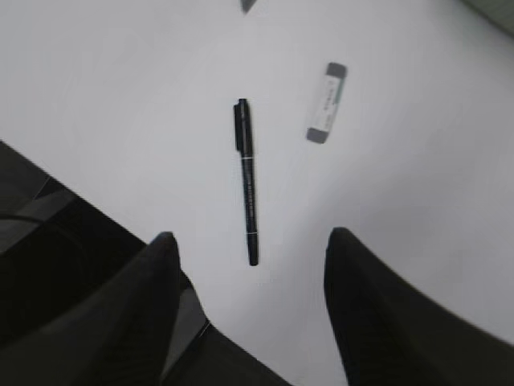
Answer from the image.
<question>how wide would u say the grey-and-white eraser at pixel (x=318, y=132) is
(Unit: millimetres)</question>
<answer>16 mm</answer>
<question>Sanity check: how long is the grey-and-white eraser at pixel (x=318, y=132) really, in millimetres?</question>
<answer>63 mm</answer>
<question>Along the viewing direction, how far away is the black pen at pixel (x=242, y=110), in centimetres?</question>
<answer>31.4 cm</answer>
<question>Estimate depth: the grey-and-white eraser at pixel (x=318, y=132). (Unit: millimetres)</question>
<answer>312 mm</answer>
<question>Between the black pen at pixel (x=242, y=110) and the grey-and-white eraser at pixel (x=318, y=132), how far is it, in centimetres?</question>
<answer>6.3 cm</answer>
